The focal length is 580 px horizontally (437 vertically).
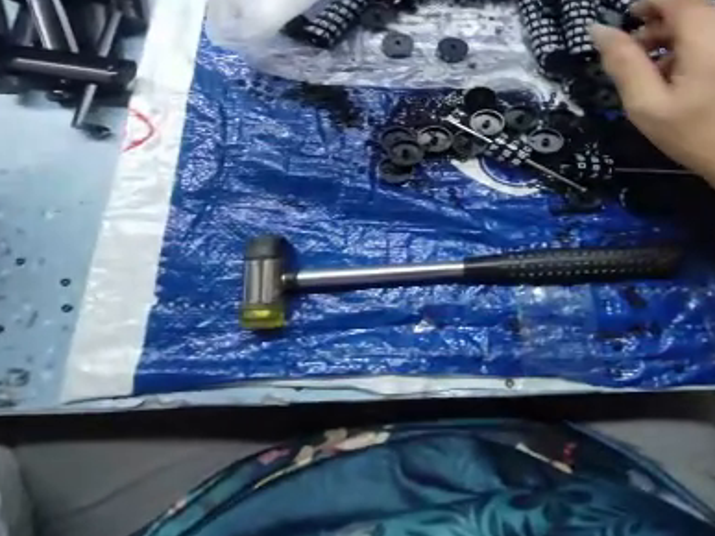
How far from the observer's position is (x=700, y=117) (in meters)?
0.23

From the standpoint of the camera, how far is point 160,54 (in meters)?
0.35

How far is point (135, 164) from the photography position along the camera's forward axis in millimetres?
346

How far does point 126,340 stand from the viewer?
0.36 meters

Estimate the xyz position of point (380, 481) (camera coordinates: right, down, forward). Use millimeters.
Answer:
(15, 131, 350)

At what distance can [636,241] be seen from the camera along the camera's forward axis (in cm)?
34.9

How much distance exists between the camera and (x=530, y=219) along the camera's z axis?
0.35 meters

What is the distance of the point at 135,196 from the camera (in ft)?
1.15

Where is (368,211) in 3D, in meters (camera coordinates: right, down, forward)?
(0.006, -0.046, 0.354)

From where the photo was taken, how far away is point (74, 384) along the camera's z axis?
35.7cm

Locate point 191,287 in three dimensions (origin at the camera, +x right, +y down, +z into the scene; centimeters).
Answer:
(-9.1, 0.9, 35.7)

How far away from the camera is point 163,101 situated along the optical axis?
1.150ft
